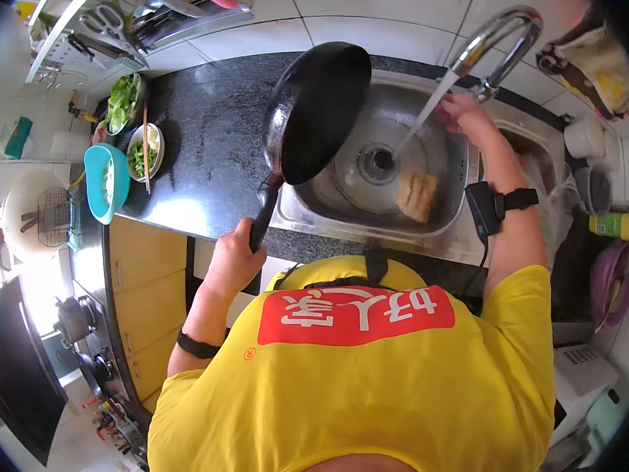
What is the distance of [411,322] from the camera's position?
0.206 meters

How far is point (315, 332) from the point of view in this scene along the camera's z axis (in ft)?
0.685

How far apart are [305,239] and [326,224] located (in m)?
0.056

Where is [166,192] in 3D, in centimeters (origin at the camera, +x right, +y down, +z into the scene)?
(-43.0, -12.8, 60.3)

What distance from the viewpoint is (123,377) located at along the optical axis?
33.06 inches

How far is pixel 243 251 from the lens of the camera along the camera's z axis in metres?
0.323

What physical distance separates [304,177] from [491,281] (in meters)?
0.365

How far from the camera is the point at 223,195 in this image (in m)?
0.558

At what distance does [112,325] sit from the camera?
0.789 m

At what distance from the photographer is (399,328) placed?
0.669ft

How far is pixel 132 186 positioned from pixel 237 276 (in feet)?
2.120

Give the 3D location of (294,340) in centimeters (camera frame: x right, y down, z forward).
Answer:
(-1.7, 9.3, 20.1)

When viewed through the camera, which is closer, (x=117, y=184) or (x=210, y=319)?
(x=210, y=319)

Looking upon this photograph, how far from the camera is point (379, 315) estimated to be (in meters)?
0.230

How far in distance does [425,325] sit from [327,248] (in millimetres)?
330

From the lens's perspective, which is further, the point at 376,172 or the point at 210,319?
the point at 376,172

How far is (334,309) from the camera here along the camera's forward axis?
23.8cm

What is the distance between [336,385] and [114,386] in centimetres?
165.7

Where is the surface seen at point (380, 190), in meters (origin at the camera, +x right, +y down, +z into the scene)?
(0.176, -0.121, 0.620)

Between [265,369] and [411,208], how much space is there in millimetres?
483
